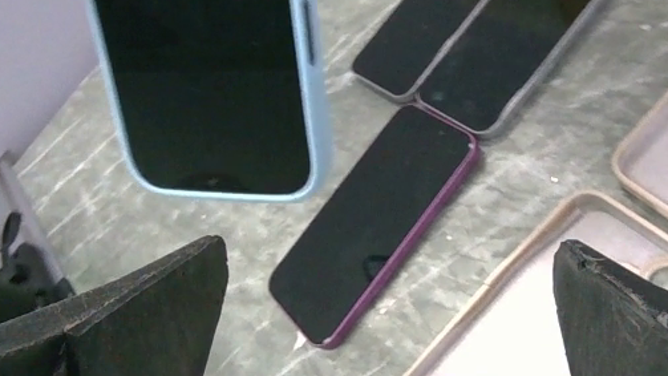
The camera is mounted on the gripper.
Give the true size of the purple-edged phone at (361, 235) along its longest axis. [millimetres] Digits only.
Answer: 145
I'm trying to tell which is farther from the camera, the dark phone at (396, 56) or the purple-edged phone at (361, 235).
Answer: dark phone
